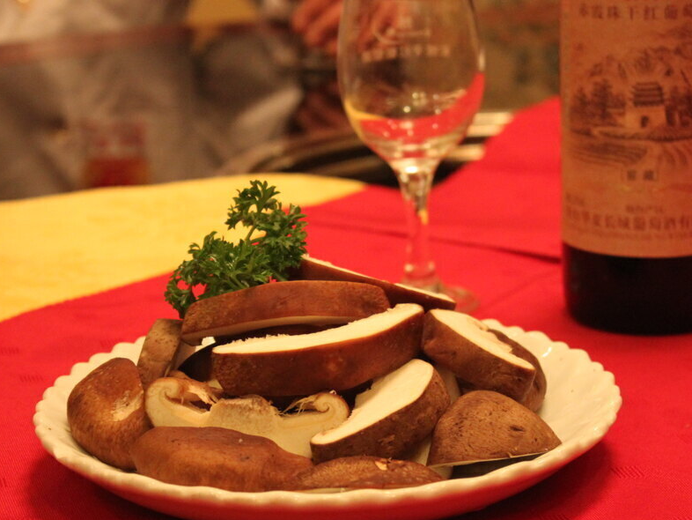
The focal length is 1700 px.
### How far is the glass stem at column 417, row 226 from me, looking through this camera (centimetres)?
Approximately 79.2 cm.

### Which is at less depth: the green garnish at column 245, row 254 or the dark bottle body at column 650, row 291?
That's the green garnish.

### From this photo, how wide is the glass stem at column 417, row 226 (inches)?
0.4 in

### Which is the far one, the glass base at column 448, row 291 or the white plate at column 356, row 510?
The farther one is the glass base.

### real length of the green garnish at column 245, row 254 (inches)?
Estimated 2.3 in.

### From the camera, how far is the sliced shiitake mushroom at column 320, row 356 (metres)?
Depth: 0.556 m.

